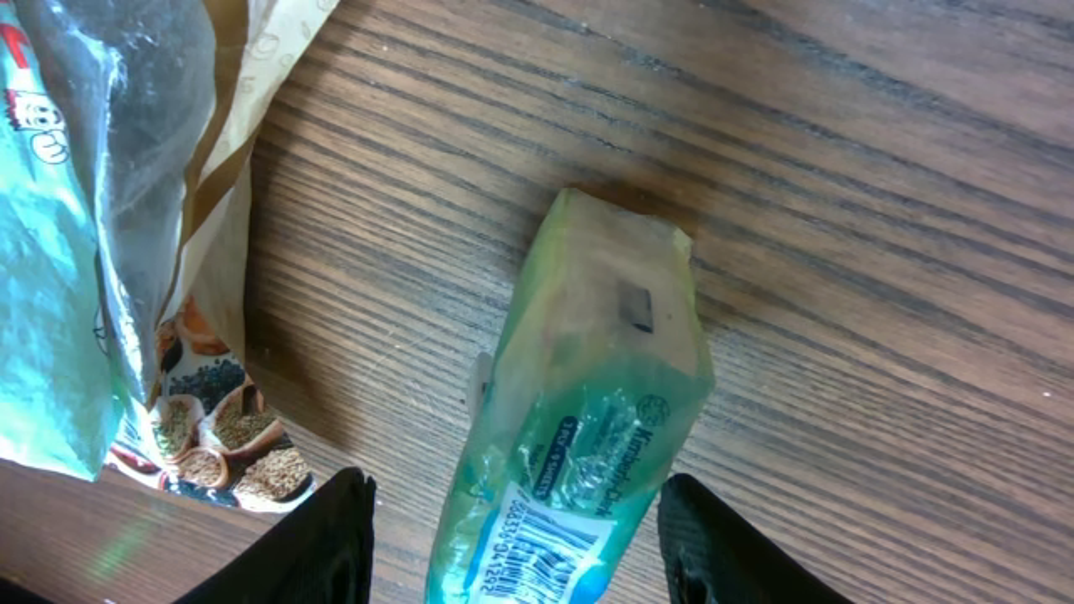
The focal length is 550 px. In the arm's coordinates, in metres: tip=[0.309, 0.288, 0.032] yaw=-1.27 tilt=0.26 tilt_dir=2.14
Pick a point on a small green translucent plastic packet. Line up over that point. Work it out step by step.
Small green translucent plastic packet: pixel (598, 386)
Going straight down, the gripper lands at: (531, 499)
Offset right in the image ~ 0.011 m
Offset up in the image ~ 0.033 m
Image right, in the arm's axes = (cos(yaw), sin(yaw)) = (cos(-1.27), sin(-1.27)) = (0.296, -0.955)
Image up, in the arm's axes = (-sin(yaw), cos(yaw)) = (0.955, 0.296)
Move = offset right * image right + offset up * image up = 0.011 * (0.296, -0.955) + 0.033 * (0.955, 0.296) = (0.035, -0.001) m
New position = tip + move = (0.309, 0.288) + (0.035, -0.001) = (0.344, 0.287) m
Length of the move = sqrt(0.035**2 + (-0.001)**2) = 0.035 m
Lined up already (within 0.02 m)? 0.035 >= 0.02, so no
